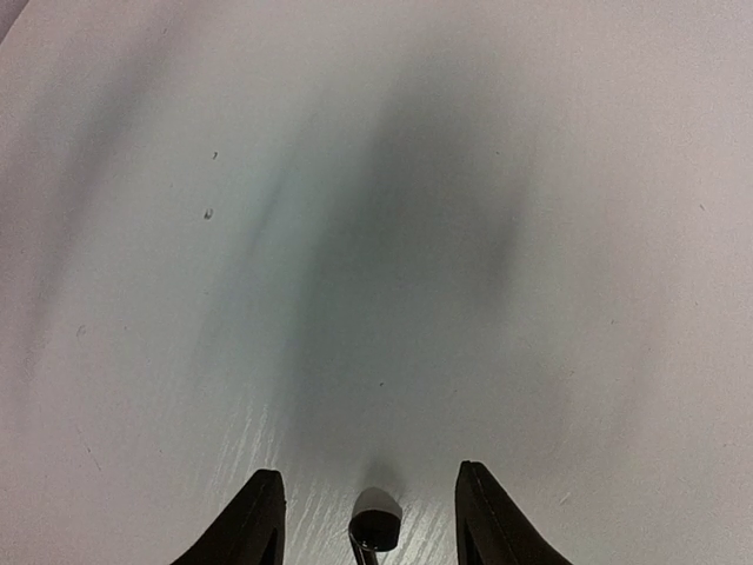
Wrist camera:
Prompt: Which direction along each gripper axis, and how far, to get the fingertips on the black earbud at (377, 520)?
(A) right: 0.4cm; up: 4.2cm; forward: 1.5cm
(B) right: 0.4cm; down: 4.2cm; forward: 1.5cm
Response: B

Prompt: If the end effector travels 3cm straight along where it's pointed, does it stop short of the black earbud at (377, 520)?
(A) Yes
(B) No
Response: B

